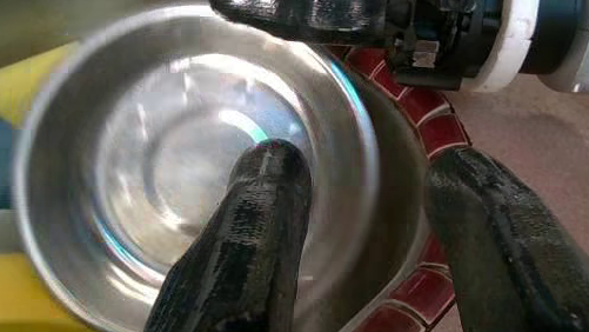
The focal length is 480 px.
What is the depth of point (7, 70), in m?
0.318
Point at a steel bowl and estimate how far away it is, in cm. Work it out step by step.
Pixel: (147, 144)
Endpoints: (15, 195), (373, 138)
Size in pixels = sqrt((373 - 15)^2 + (195 - 138)^2) = 363 px
Real size: about 12.8 cm
Depth = focal length * real size / size in pixels = 480 * 12.8 / 363 = 16.9 cm
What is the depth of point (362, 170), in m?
0.190
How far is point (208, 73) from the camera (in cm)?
19.9
